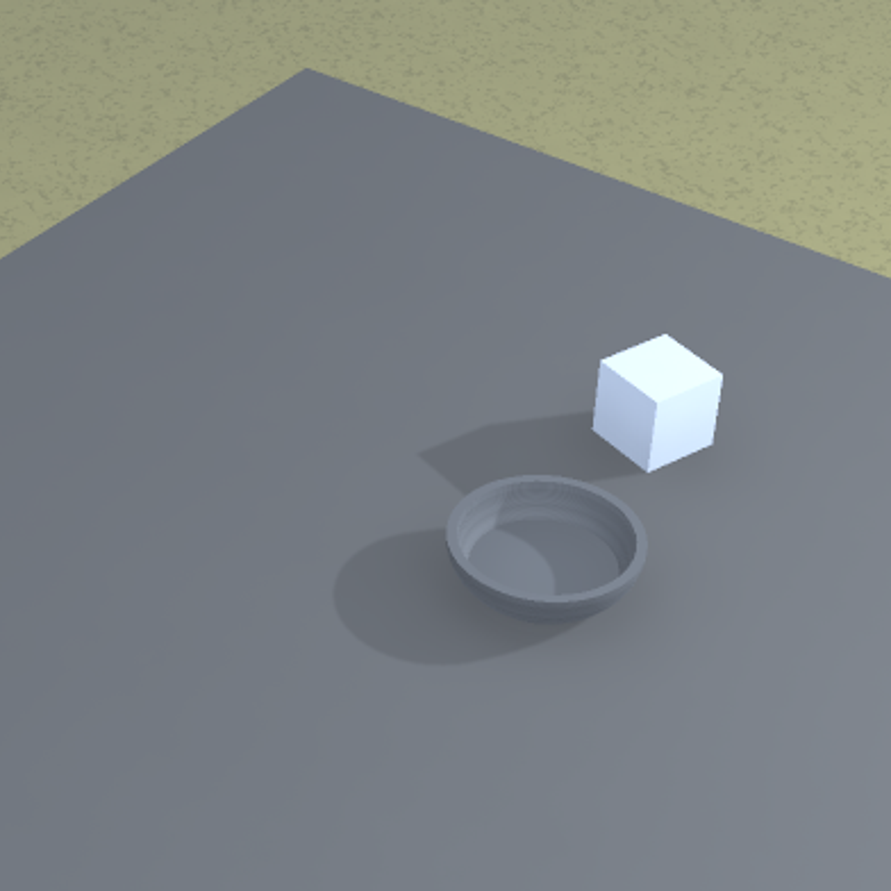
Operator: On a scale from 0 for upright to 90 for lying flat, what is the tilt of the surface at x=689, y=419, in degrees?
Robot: 0°.
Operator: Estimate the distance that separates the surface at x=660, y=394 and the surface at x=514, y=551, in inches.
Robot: 3.8 in.
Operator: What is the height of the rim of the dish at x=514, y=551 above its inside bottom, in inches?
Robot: 0.6 in.
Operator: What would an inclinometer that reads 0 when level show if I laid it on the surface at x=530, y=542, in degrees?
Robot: 0°.
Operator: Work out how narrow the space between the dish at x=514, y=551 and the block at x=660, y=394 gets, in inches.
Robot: 1.8 in.
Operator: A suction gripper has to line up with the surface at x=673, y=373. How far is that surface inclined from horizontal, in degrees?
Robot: 0°.
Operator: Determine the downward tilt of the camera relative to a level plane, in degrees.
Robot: 37°.
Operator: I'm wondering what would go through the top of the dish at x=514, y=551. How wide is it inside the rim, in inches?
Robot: 2.8 in.
